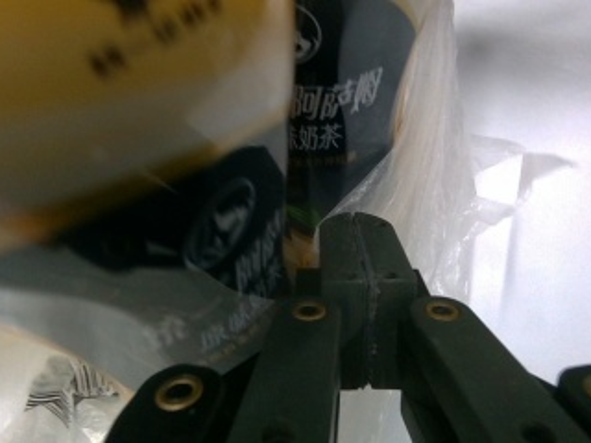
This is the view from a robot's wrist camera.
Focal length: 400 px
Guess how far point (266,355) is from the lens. Point (266,355) sits about 0.062m away.
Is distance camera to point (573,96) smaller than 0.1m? no
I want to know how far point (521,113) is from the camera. It's about 0.194m away.
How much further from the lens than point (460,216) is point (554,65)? Looks like 0.049m.
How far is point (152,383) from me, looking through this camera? Around 0.059m.
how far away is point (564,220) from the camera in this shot It's 0.158m away.
